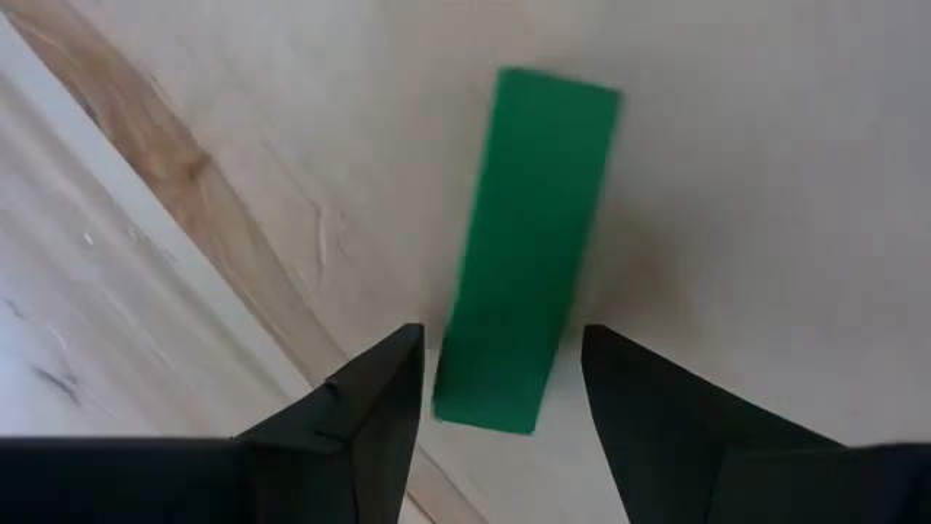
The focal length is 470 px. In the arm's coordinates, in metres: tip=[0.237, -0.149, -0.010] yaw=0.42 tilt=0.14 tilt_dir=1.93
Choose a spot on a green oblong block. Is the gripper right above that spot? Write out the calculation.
Green oblong block: at (527, 248)
Where the gripper would land: (512, 348)
Gap right in the image ≈ 0.002 m
Gap up in the image ≈ 0.025 m
Image right, in the arm's axes = (cos(yaw), sin(yaw)) = (cos(0.42), sin(0.42)) = (0.913, 0.408)
Image up, in the arm's axes = (-sin(yaw), cos(yaw)) = (-0.408, 0.913)
Move = gap right · image right + gap up · image up = 0.002 · (0.913, 0.408) + 0.025 · (-0.408, 0.913) = (-0.008, 0.024) m
Target = tip + move = (0.237, -0.149) + (-0.008, 0.024) = (0.229, -0.125) m
Distance to move = √((-0.008)² + 0.024²) = 0.025 m
Lined up (within 0.02 m)? 0.025 ≥ 0.02, so no
